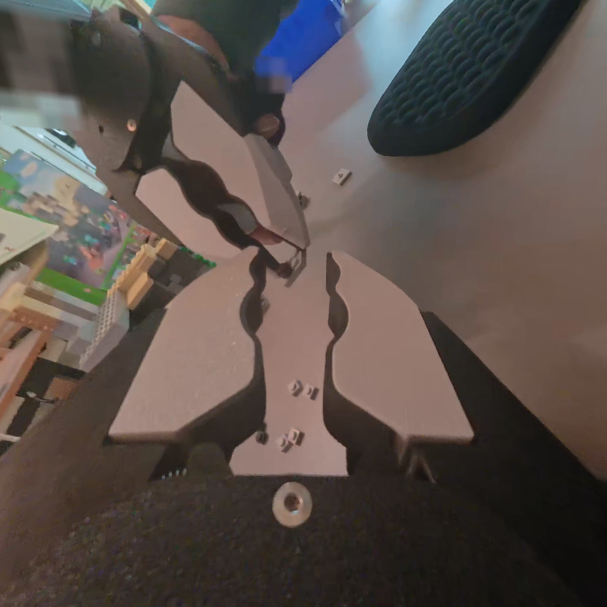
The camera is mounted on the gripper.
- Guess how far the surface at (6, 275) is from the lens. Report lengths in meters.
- The depth is 0.384 m.
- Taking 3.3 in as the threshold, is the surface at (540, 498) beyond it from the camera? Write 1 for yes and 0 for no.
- 0
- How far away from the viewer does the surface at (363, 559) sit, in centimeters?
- I'd estimate 4.7 cm.
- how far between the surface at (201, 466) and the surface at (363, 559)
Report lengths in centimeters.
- Around 2.9 cm, point to point.
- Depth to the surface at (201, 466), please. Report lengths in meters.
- The surface at (201, 466) sits about 0.059 m away.
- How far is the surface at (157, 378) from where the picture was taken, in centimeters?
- I'd say 7.4 cm.
